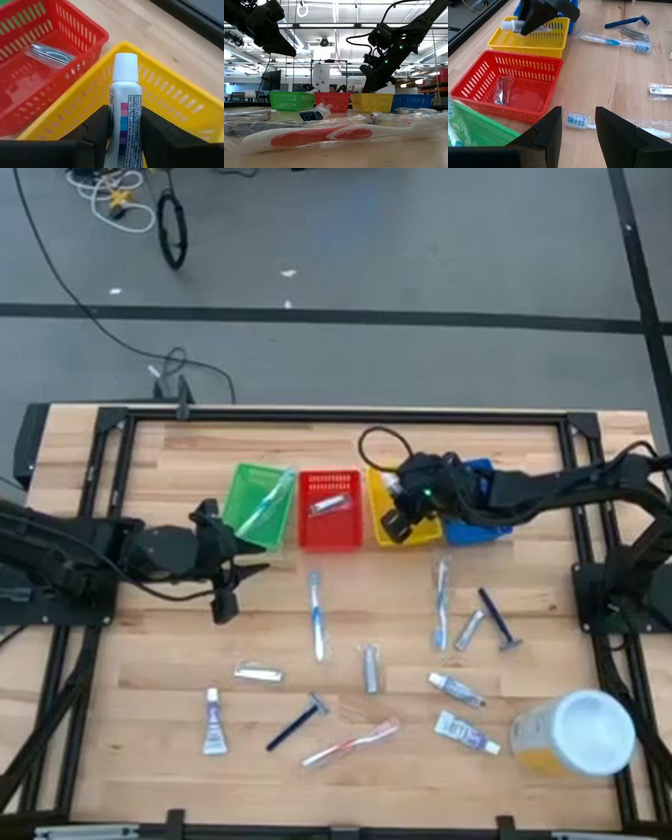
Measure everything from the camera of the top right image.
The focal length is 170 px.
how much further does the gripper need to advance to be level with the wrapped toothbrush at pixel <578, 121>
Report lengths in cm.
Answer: 12.7 centimetres in the pointing direction.
